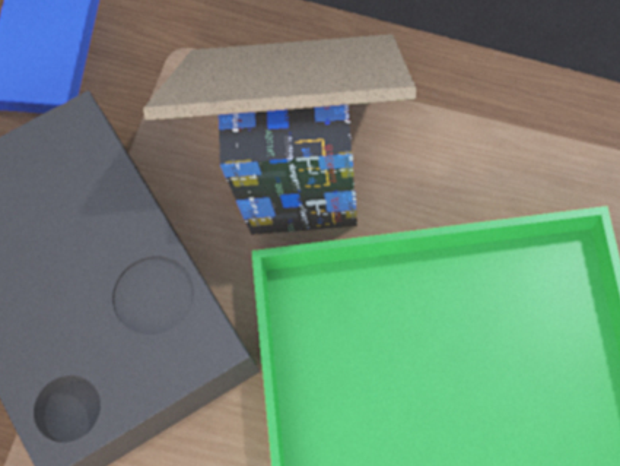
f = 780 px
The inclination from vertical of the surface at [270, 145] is 90 deg.
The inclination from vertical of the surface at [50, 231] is 90 deg.
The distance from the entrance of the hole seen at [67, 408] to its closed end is 0.016 m.
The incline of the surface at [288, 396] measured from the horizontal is 0 deg.
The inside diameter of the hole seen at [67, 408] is 0.039 m.
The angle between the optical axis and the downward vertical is 22 deg.
